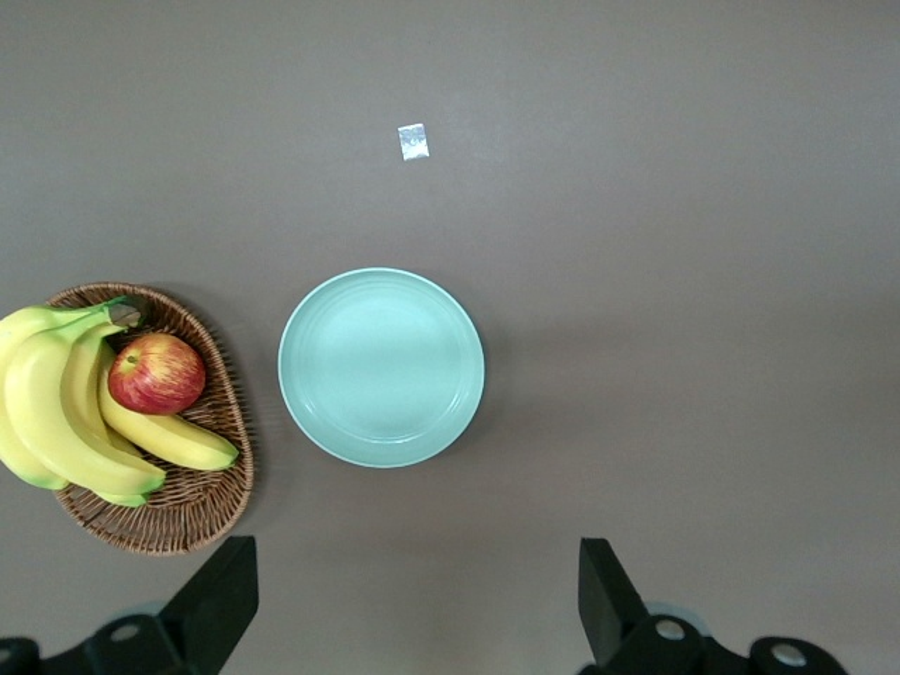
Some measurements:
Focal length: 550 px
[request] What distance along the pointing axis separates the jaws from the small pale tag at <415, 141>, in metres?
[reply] 0.36
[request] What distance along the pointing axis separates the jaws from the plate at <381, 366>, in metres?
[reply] 0.38
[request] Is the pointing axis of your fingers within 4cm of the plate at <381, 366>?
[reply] no
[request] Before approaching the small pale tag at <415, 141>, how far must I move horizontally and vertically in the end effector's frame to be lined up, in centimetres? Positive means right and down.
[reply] -3, -22
